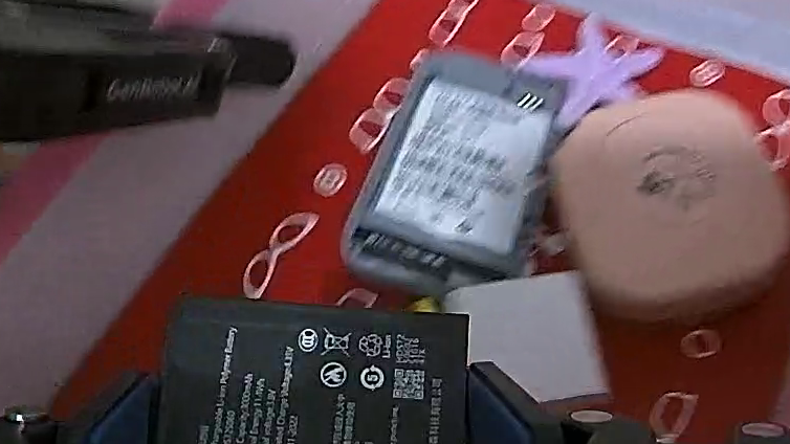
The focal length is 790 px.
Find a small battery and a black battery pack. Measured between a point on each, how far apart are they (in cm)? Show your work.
Small battery: pixel (447, 213), depth ≈ 26.0 cm
Black battery pack: pixel (295, 421), depth ≈ 12.2 cm
Offset in the image plane ≈ 6.0 cm
Depth offset = 26.0 − 12.2 = 13.8 cm
Straight-line distance = √(offset in the image plane² + depth offset²) = √(6.0² + 13.8²) = 15.0 cm
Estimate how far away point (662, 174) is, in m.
0.229
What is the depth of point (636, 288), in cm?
21.5
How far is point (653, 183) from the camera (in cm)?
22.9
